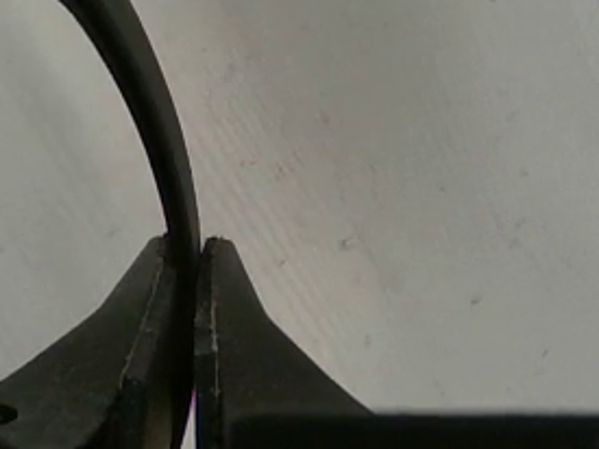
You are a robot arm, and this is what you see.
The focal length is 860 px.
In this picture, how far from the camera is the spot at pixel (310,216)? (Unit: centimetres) 27.0 centimetres, roughly.
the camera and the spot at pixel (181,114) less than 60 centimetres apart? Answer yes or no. yes
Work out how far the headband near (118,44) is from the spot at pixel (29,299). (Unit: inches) That's roughly 6.2 inches.
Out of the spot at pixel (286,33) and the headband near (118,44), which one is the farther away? The spot at pixel (286,33), I'd say.
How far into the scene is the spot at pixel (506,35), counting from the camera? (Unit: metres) 0.279 metres or so.
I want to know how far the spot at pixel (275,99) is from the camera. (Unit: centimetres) It's about 26.4 centimetres away.
